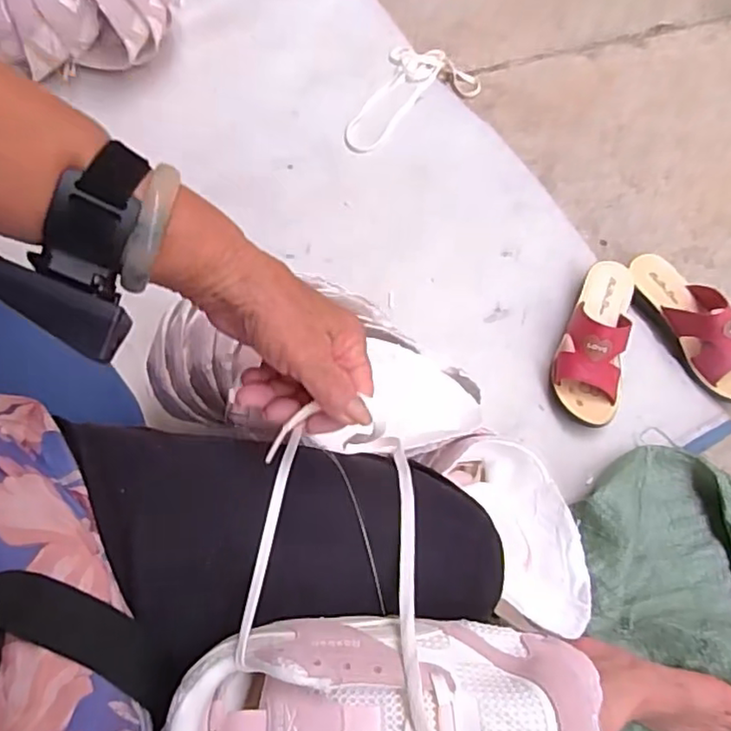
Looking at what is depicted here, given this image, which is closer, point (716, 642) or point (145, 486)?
point (145, 486)

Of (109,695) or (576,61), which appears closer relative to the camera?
(109,695)

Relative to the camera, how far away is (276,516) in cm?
36.9

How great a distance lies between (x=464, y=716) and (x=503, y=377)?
1.823ft

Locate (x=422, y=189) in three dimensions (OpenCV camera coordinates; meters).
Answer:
(0.084, -0.260, 0.943)

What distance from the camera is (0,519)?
0.294 metres

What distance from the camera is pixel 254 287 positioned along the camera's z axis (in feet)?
1.057

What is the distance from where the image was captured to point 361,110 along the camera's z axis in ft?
3.277

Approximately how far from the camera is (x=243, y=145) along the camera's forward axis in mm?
969

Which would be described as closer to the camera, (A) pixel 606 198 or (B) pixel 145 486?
(B) pixel 145 486

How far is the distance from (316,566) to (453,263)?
0.610 meters

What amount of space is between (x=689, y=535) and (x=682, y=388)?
0.191 metres

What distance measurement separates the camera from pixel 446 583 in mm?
372

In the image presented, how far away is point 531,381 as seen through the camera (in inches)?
32.41

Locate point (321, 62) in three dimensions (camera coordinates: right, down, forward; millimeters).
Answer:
(-71, -487, 1042)

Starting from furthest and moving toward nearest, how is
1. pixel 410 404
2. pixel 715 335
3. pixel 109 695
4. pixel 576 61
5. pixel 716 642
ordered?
pixel 576 61 > pixel 715 335 > pixel 716 642 > pixel 410 404 > pixel 109 695

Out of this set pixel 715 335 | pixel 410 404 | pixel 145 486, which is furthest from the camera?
pixel 715 335

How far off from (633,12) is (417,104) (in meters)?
0.423

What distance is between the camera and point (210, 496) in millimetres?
367

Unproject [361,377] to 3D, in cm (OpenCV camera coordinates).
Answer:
(-0.2, 0.7, 35.8)

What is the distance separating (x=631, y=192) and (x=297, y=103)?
534 mm

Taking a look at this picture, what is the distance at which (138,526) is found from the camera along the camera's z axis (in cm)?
35.6

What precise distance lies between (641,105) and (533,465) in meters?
0.675
